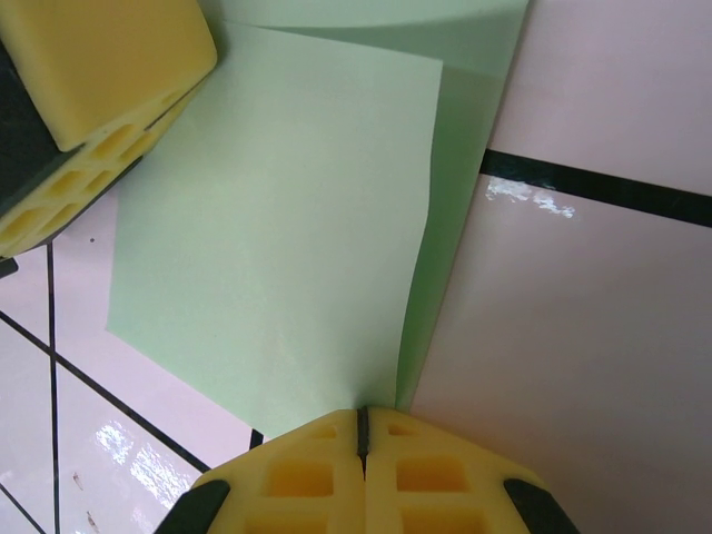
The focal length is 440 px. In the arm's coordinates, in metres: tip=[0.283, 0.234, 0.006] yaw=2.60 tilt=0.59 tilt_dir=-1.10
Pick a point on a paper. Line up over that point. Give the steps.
Paper: pixel (273, 216)
Going straight down, the gripper lands at: (367, 431)
Gap right in the image ≈ -0.021 m
Gap up in the image ≈ 0.045 m
Image right, in the arm's axes = (cos(yaw), sin(yaw)) = (cos(2.60), sin(2.60)) = (-0.857, 0.516)
Image up, in the arm's axes = (-sin(yaw), cos(yaw)) = (-0.516, -0.857)
Move = gap right × image right + gap up × image up = -0.021 × (-0.857, 0.516) + 0.045 × (-0.516, -0.857) = (-0.005, -0.049) m
Target = tip + move = (0.283, 0.234) + (-0.005, -0.049) = (0.278, 0.185) m
Distance to move = √((-0.005)² + (-0.049)²) = 0.049 m
Lined up already (within 0.02 m)? 0.049 ≥ 0.02, so no
